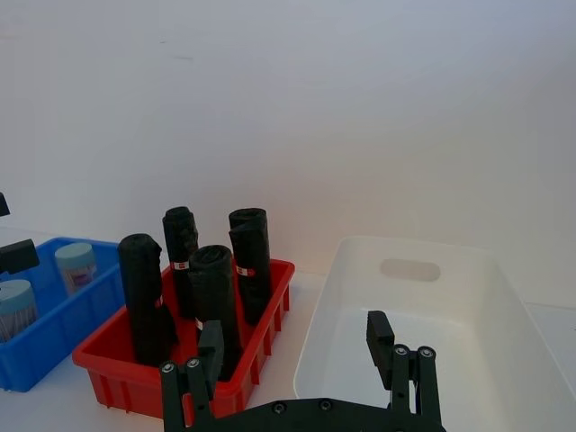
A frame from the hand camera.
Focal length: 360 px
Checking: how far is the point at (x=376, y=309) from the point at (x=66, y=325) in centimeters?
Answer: 40.5
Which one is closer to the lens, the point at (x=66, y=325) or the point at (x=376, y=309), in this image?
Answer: point at (x=66, y=325)
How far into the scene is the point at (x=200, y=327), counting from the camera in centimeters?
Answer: 35.6
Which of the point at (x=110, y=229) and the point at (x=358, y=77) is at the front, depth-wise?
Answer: point at (x=358, y=77)
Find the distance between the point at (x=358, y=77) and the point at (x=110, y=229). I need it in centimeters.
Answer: 56.2
